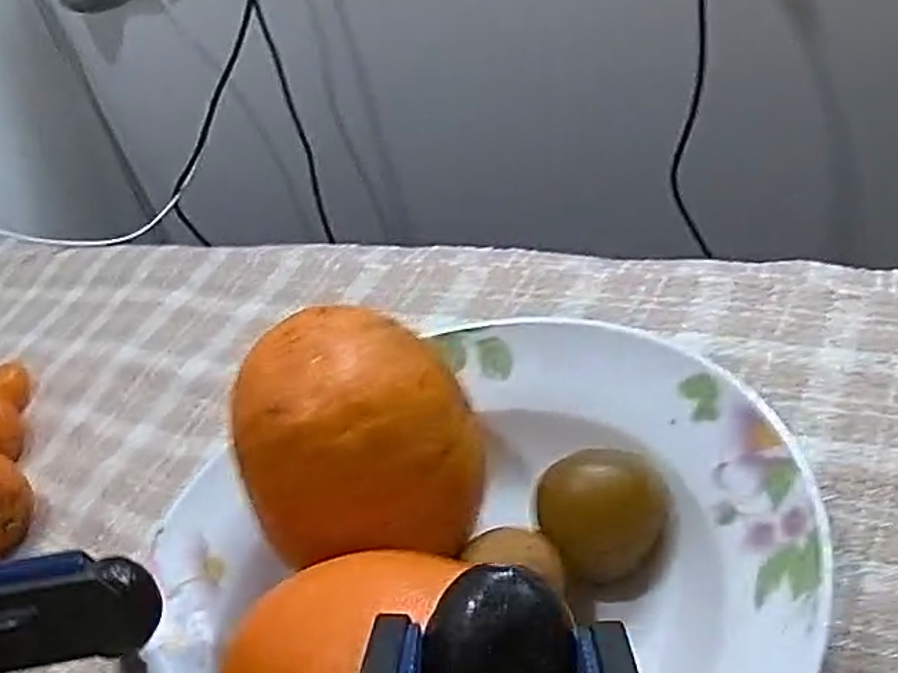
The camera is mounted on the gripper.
Query: Would the gripper, opening to 6.3 cm, be wide enough for the green-brown round fruit at 601,500? Answer yes or no.
Result: yes
Query: What displacement of the green-brown round fruit at 601,500, in camera-frame left/right, up/down and forward/back, would make it coincide with the big round orange at 355,438? (in centimetres) Positive means right and down and forward.
Result: -5.5, -1.5, -2.2
